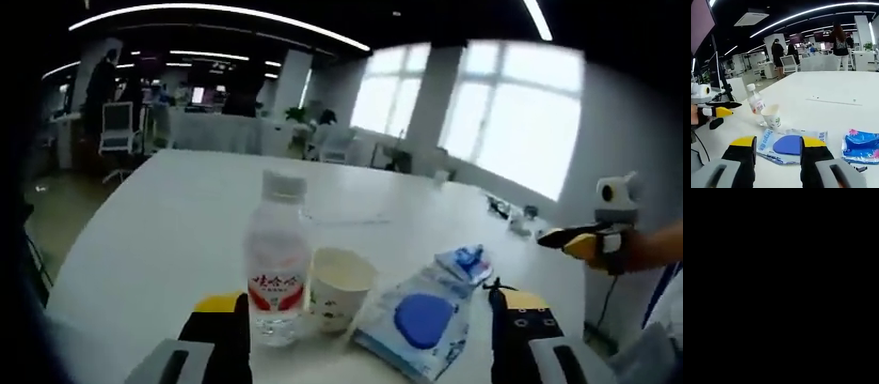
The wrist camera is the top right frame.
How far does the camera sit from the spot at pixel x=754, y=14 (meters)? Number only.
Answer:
2.246
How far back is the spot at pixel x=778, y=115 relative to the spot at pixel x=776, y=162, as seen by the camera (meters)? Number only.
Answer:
0.116
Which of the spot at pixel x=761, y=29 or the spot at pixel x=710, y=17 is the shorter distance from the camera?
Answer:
spot at pixel x=710, y=17
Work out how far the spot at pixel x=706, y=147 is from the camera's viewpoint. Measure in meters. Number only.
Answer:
0.306
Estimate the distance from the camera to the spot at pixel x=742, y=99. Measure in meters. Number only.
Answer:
2.157
